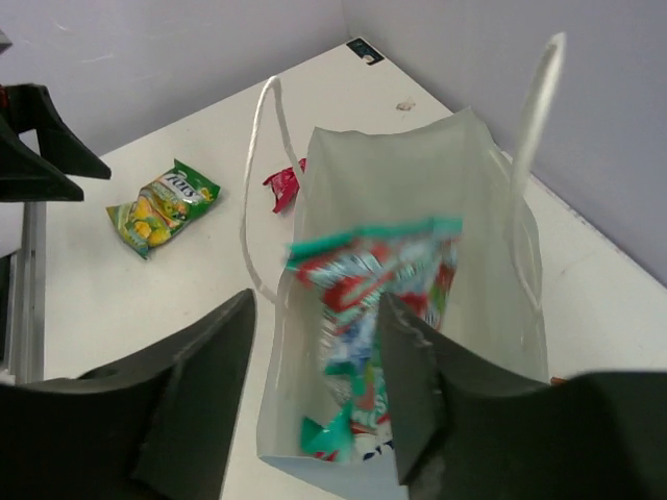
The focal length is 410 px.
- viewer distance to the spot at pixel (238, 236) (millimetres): 604
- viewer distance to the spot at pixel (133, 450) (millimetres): 63
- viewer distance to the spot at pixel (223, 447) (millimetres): 113
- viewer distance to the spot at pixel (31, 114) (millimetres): 466
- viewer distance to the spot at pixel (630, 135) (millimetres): 398
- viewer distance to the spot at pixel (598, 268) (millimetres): 459
